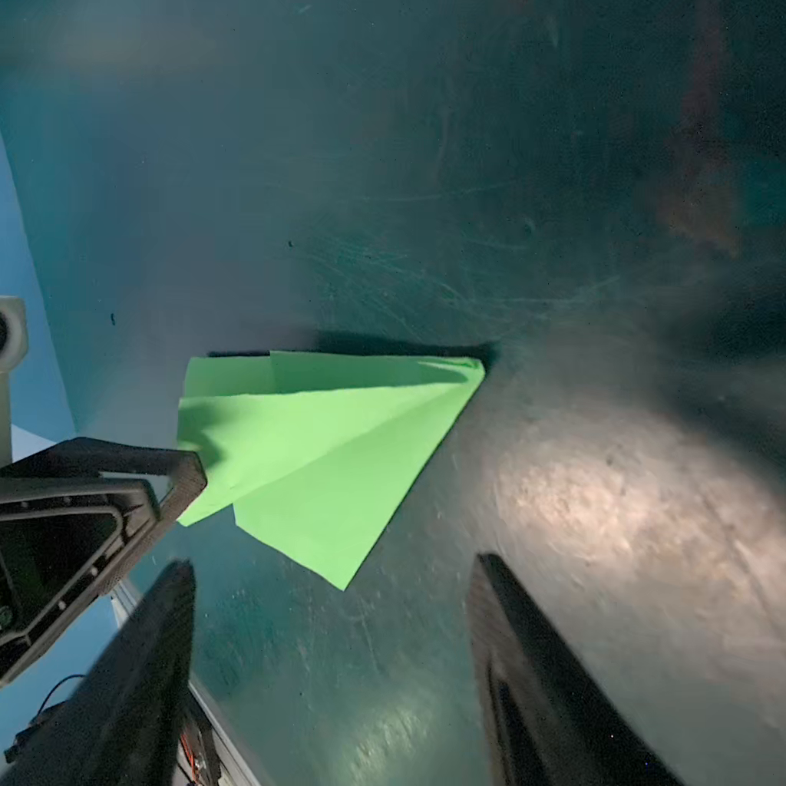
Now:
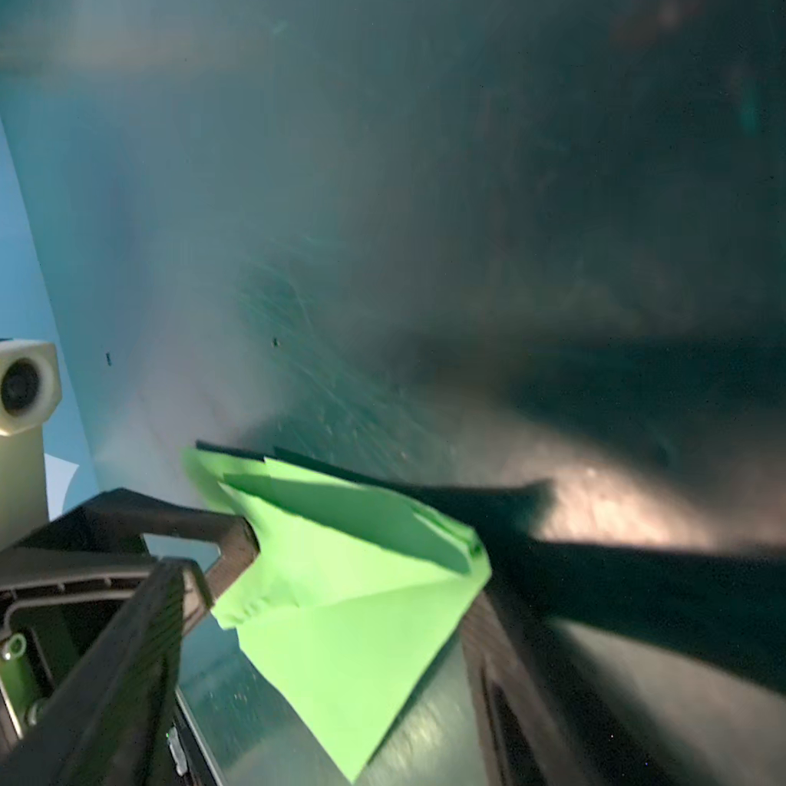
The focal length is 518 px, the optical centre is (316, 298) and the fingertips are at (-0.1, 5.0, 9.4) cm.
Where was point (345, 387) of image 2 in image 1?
[344, 259]
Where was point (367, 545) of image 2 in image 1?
[368, 390]
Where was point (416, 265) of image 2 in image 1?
[396, 156]
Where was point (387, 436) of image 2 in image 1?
[377, 284]
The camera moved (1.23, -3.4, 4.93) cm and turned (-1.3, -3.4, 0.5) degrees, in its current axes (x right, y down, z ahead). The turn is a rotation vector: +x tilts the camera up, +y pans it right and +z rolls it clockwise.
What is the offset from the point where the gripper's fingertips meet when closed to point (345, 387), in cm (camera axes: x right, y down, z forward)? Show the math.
Match in image 1: (344, 259)
Lens distortion: small
Corrected for the turn = (344, 259) rotated by (1.3, 3.4, -0.5) degrees = (375, 247)
Parallax in y = 247 - 387 = -140 px
Pixels from centre = 247 - 298 = -51 px
Depth = (focal length · move down - pixels from centre · move ahead) / parallax = (518 · (-3.4) - (-51) · 4.93) / (-140) = (-1761.2 - (-251.43)) / (-140) = -1509.77 / (-140) = 10.8 cm
Right of the camera ≈ 0.6 cm
Down from the camera ≈ 1.7 cm
From the fingertips = (right, down, depth) - fingertips = (0.6, 1.7, 10.8) - (-0.1, 5.0, 9.4) = (0.7, -3.3, 1.4) cm
If I closed now, would that point be between the fingertips? no
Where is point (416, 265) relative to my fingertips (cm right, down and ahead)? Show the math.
Match in image 1: (396, 156)
Lens distortion: small, but non-square pixels can throw off triangulation
Estimated depth ≈ 8.8 cm
Right of the camera = (x - centre x) · depth / focal length = (416 - 316) · 8.8 / 518 = 1.7 cm
Down from the camera = (y - centre y) · depth / focal length = (265 - 298) · 8.8 / 518 = -0.6 cm
From the fingertips = (right, down, depth) - fingertips = (1.7, -0.6, 8.8) - (-0.1, 5.0, 9.4) = (1.8, -5.6, -0.6) cm
If I closed now, would that point be between the fingertips? no
